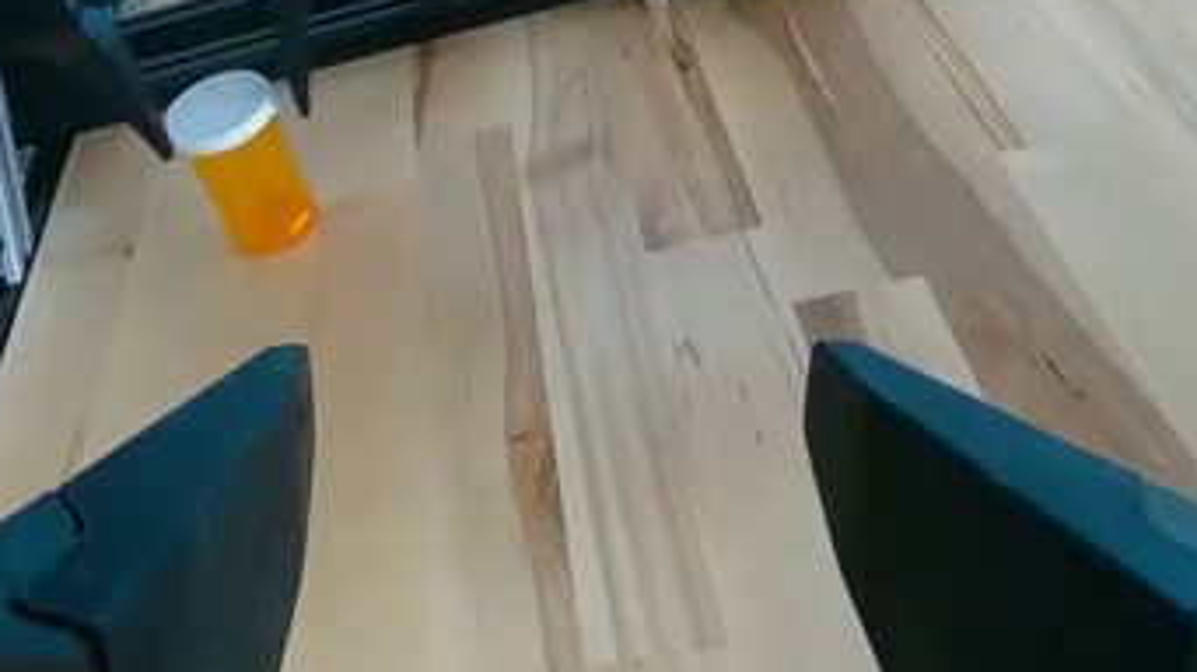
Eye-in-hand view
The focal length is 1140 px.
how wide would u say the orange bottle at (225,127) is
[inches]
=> 1.4 inches
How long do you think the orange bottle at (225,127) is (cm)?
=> 7.4 centimeters
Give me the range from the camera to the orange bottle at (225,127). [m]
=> 0.437 meters
